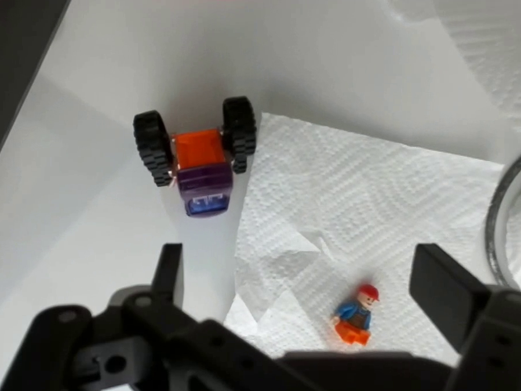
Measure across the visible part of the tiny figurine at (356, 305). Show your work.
True span ≈ 3.5 cm
Edges: (347, 342), (361, 286)
Apparent span = sqrt((361 - 347)^2 + (342 - 286)^2) = 58 px
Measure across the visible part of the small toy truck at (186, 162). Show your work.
True span ≈ 4.9 cm
Edges: (148, 169), (254, 151)
Apparent span = sqrt((254 - 148)^2 + (169 - 151)^2) = 108 px
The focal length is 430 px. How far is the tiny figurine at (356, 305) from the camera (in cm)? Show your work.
Distance from the camera = focal length * true span / apparent span = 430 * 3.5 / 58 = 25.9 cm
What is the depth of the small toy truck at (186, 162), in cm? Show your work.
Distance from the camera = focal length * true span / apparent span = 430 * 4.9 / 108 = 19.5 cm
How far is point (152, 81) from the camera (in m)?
0.238
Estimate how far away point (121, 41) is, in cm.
23.4
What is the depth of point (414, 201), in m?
0.261
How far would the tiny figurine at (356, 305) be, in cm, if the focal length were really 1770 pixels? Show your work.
Distance from the camera = focal length * true span / apparent span = 1770 * 3.5 / 58 = 106.8 cm
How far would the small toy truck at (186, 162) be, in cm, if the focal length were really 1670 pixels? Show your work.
Distance from the camera = focal length * true span / apparent span = 1670 * 4.9 / 108 = 75.8 cm
